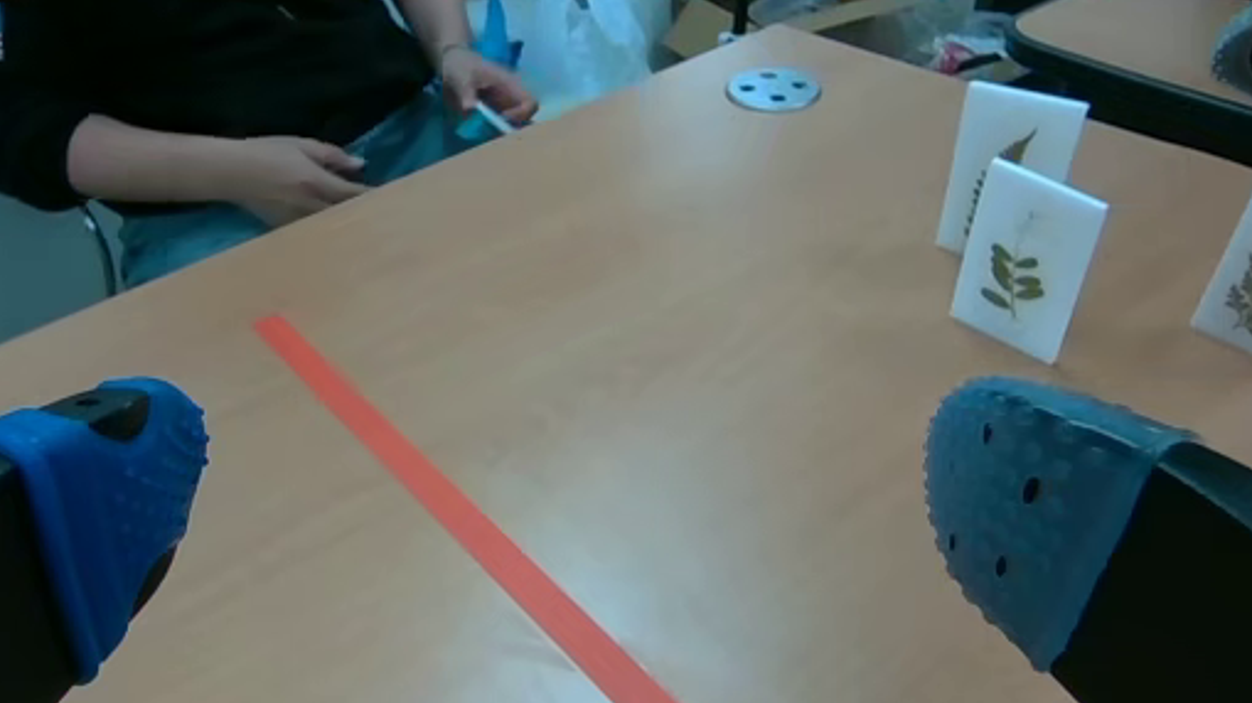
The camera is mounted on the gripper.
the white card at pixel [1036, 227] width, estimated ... 2 inches
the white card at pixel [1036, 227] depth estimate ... 19 inches
